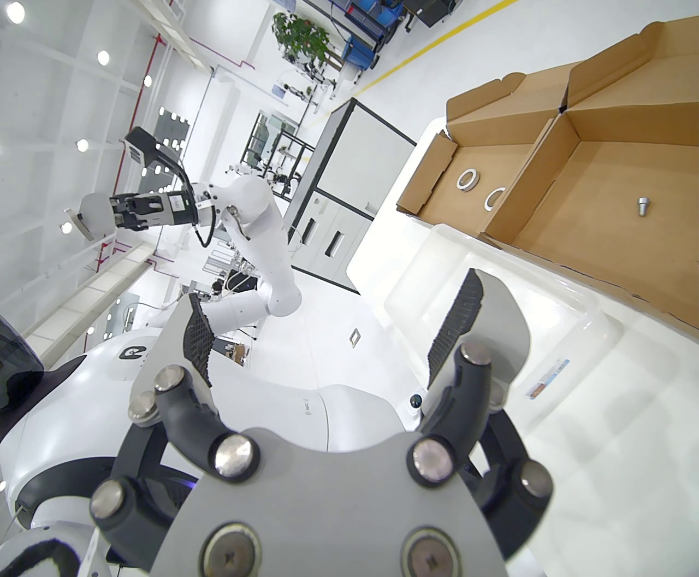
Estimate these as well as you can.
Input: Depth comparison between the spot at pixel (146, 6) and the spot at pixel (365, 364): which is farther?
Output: The spot at pixel (146, 6)
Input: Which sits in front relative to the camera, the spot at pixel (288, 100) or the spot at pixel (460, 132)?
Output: The spot at pixel (460, 132)
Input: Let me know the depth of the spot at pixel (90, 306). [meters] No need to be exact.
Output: 4.7 metres
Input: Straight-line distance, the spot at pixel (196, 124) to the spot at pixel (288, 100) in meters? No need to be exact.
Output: 1.9 metres
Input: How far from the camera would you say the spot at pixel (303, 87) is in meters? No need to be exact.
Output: 4.8 metres
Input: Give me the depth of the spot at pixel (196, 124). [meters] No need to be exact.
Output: 5.1 metres
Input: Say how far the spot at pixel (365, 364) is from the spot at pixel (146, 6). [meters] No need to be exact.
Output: 6.1 metres
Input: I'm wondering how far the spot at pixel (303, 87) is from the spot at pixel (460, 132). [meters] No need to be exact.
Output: 5.4 metres
